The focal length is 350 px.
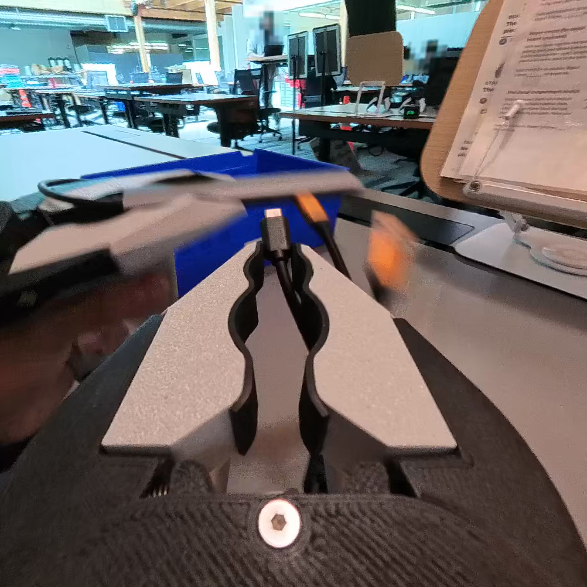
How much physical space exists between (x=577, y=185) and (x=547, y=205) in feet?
0.09

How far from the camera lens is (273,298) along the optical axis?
0.38 meters

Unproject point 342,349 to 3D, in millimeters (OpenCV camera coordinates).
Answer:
(11, 13, 85)

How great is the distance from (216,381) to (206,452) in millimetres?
14

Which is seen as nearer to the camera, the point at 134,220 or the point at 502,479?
the point at 502,479

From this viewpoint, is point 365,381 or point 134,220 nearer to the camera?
point 365,381

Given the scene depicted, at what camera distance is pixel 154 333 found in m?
0.09

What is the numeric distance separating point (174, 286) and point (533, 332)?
32.3 cm

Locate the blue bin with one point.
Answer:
(223, 250)

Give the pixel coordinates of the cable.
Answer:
(291, 295)

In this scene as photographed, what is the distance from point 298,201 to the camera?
17.3 centimetres

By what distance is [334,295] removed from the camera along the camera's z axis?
0.338 feet

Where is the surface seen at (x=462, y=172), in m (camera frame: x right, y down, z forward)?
(0.177, -0.130, 0.377)

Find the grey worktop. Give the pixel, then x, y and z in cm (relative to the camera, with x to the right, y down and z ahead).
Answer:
(517,381), at (17.3, 6.8, 28.5)

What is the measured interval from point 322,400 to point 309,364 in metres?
0.01

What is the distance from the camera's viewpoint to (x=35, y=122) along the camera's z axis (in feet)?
7.74

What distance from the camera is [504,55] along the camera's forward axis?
37.0 cm

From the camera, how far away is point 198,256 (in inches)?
14.27

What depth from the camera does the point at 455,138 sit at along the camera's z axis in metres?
0.39
